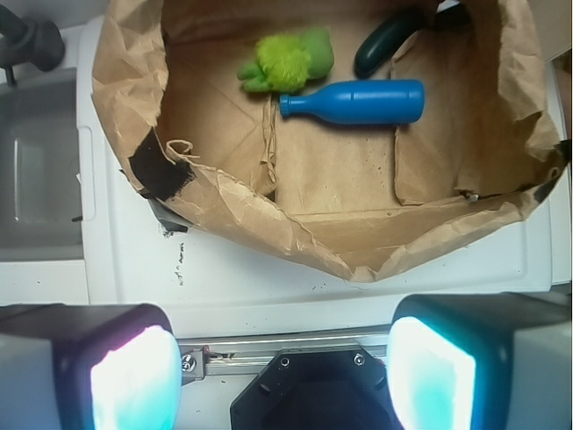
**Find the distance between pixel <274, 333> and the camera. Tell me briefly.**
Looking through the camera, pixel <274, 333> is about 9.8 inches away.

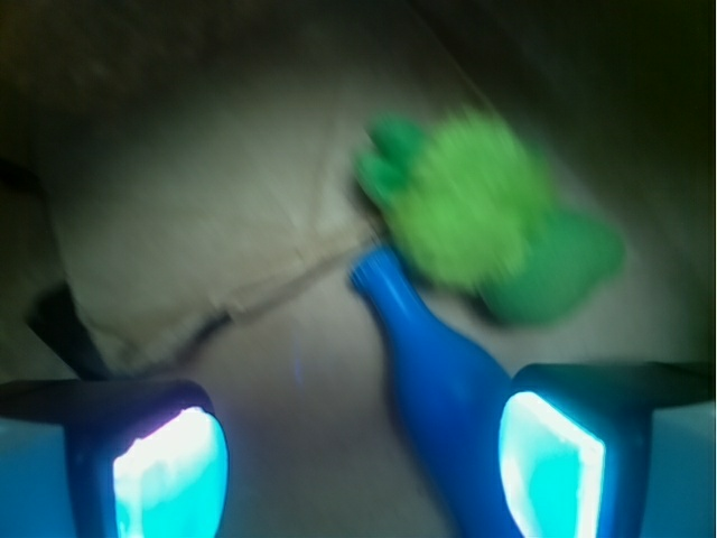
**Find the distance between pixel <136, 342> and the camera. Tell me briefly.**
Looking through the camera, pixel <136, 342> is about 4.8 inches away.

